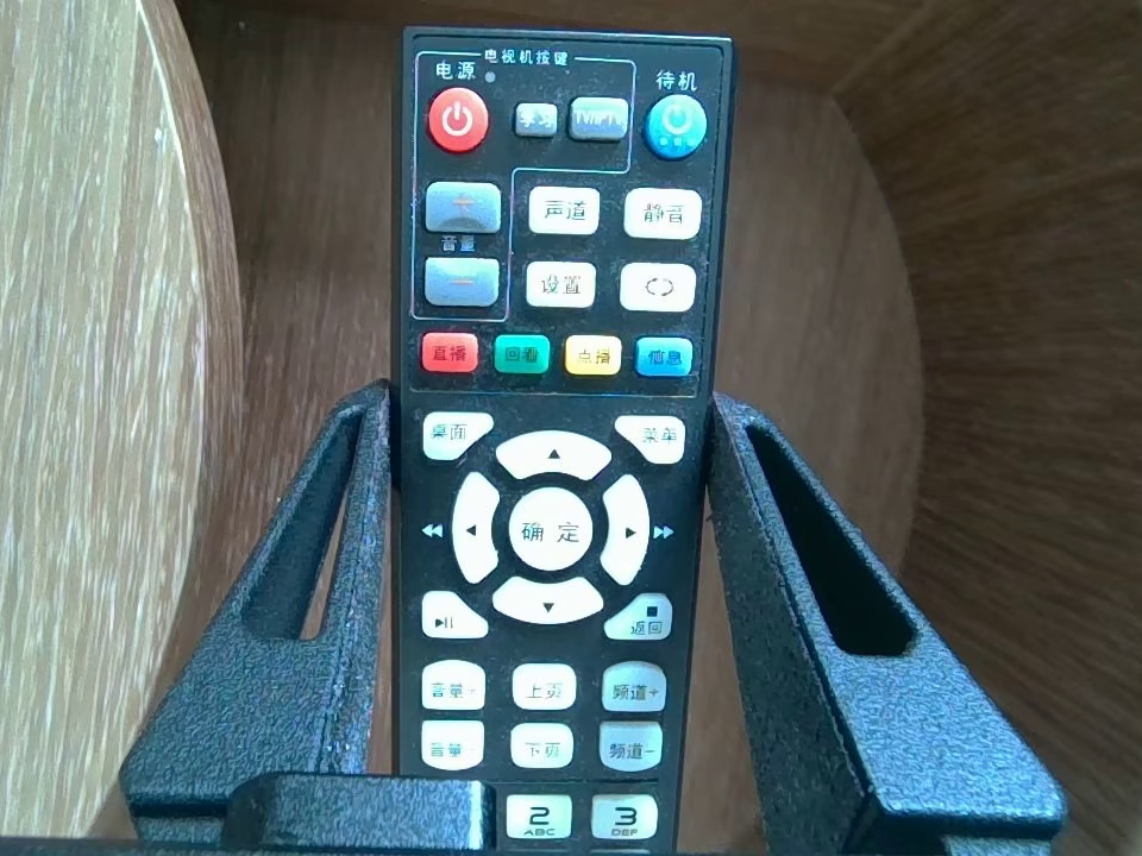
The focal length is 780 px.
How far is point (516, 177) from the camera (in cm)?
10.9
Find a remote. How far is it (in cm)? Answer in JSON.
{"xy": [563, 126], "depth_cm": 10.7}
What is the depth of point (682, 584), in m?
0.116
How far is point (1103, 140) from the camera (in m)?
0.150
